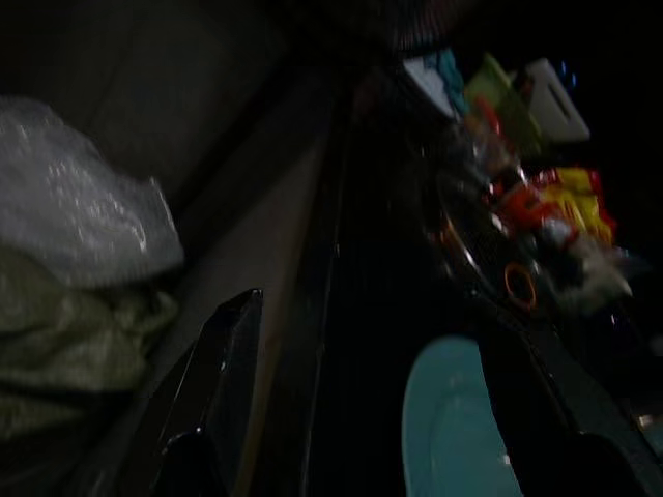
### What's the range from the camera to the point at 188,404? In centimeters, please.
7

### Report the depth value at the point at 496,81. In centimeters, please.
84

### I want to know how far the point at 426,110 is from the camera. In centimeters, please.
70

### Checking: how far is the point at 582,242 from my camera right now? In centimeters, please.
53

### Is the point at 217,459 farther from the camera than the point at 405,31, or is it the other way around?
point at 405,31

